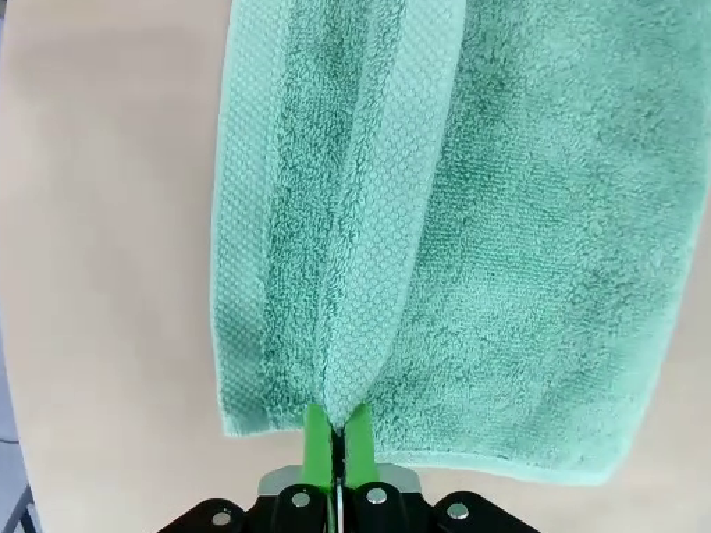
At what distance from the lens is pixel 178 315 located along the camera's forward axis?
0.606 ft

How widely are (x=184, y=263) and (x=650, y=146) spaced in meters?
0.180

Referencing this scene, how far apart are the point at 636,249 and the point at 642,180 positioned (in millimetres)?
27

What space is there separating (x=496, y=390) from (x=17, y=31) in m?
0.240

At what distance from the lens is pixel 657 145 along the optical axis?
0.163m

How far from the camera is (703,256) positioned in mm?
178

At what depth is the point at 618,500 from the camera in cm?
20.8

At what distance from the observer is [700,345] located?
7.41 inches

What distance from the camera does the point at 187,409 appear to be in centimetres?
19.4

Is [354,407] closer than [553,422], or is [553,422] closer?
[354,407]

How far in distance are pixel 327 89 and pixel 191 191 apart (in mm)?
60

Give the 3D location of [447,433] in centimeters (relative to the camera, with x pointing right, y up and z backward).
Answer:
(3.6, -6.4, -18.4)

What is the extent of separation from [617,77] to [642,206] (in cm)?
4.9

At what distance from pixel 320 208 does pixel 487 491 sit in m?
0.141

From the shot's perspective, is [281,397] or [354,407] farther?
[281,397]

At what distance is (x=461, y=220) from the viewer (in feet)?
0.552

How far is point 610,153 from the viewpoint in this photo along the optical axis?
16.4 centimetres

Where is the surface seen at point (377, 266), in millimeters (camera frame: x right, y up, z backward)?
(7, 0, -158)

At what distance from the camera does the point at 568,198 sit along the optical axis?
0.169 meters

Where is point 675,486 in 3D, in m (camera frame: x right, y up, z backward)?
(0.168, -0.110, -0.207)

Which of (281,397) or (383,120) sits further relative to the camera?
(281,397)
